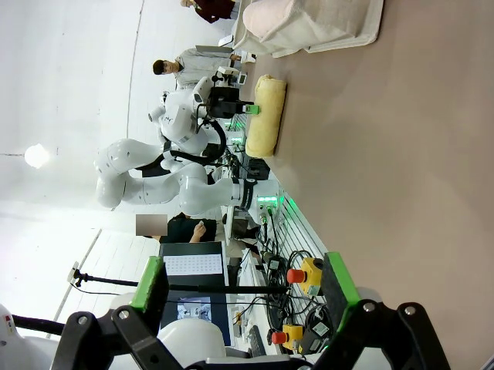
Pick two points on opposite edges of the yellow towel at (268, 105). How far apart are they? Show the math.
Physical size: about 21.3 cm
Endpoints: (260, 157), (273, 77)
Apparent size = sqrt((273 - 260)^2 + (157 - 77)^2) = 81 px
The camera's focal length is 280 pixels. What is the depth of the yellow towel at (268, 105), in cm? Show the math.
Depth = focal length * physical size / apparent size = 280 * 21.3 / 81 = 73.6 cm
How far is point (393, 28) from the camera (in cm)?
28.1
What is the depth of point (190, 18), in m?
4.199
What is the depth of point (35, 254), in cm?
279.4
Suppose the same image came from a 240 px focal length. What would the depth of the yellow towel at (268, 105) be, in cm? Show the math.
Depth = focal length * physical size / apparent size = 240 * 21.3 / 81 = 63.1 cm
